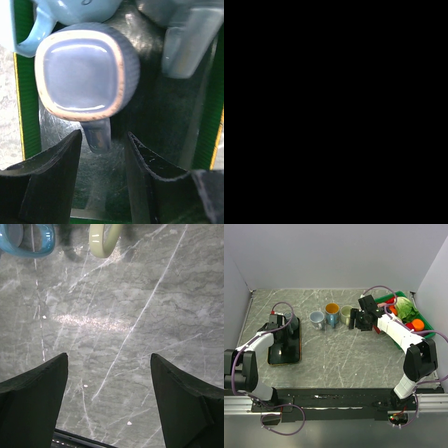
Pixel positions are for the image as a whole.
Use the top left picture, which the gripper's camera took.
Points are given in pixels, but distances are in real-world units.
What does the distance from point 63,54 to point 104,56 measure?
21mm

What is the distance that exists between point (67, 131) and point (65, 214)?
3.99 inches

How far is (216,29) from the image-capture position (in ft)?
0.288

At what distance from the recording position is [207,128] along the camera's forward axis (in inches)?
6.75

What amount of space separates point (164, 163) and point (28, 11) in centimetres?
16.2

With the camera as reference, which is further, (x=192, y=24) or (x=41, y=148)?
(x=41, y=148)

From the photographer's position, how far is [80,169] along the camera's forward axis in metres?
0.201

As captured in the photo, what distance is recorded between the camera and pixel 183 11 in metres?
0.093

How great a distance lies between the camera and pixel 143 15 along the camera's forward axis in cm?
15.8

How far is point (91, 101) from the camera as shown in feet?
0.327

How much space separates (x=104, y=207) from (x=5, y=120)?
14.9 cm

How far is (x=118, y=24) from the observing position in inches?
6.32

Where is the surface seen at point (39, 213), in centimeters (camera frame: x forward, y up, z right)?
(6.7, -3.8, -2.7)

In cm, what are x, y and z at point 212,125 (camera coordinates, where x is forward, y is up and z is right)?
(16.7, -1.2, 9.1)

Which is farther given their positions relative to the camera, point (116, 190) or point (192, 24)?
point (116, 190)

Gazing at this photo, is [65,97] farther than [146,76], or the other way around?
[146,76]

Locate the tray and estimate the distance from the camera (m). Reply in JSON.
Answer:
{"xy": [26, 121], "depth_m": 0.173}

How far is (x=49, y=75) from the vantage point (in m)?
0.097
